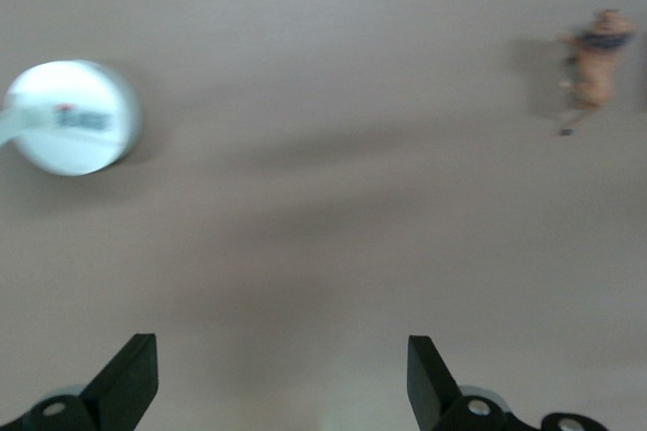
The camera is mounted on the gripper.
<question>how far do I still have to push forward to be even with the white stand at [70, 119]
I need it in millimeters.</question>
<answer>284 millimeters</answer>
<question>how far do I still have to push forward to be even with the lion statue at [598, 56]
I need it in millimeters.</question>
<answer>265 millimeters</answer>
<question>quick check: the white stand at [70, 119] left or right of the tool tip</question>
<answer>left</answer>
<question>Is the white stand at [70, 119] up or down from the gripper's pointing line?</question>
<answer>up</answer>
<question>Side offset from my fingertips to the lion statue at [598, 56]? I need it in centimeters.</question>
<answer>right by 29.1 centimeters</answer>
